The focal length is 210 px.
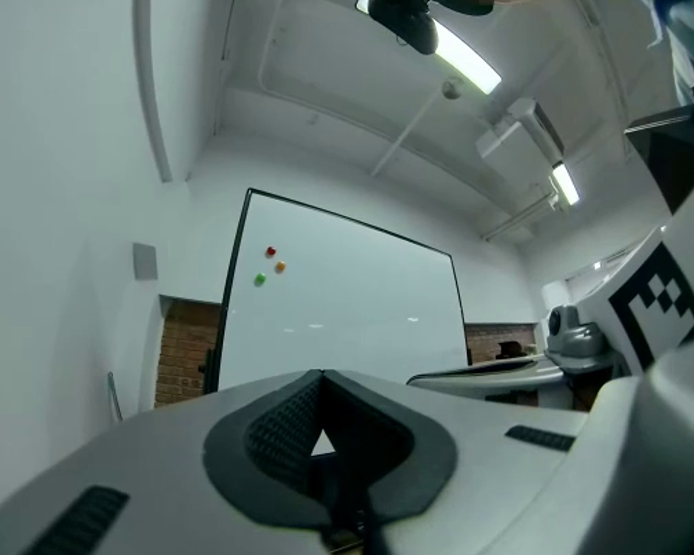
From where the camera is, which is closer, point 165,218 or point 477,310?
point 165,218

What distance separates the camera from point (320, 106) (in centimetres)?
150.2

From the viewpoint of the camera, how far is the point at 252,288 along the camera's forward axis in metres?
0.572

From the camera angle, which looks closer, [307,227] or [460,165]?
[307,227]

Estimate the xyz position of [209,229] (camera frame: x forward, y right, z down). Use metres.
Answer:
(1.182, -0.903, -0.322)

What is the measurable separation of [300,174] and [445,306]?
61.06 inches

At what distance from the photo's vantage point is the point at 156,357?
895 millimetres

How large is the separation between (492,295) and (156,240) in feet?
11.586

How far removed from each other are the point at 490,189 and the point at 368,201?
82.39 inches

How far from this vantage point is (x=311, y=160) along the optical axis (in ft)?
5.992

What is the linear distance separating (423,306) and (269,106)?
6.392ft

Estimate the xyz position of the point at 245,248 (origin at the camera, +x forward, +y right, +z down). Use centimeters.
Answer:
(59.6, -31.4, -9.0)

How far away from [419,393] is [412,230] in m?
2.252

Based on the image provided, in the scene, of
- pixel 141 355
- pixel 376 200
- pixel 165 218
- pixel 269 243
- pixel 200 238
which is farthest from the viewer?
pixel 376 200

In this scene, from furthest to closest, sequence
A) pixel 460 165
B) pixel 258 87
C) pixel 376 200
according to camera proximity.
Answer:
1. pixel 460 165
2. pixel 376 200
3. pixel 258 87

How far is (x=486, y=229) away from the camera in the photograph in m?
3.157

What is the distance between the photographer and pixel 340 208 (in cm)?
177.7

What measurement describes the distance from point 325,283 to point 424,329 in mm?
504

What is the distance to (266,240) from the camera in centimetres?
64.3

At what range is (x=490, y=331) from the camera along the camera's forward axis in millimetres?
2555

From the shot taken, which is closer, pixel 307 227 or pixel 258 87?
pixel 307 227

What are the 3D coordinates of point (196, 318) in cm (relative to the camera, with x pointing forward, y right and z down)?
(108.7, -93.2, 26.7)

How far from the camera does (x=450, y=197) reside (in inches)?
103.17
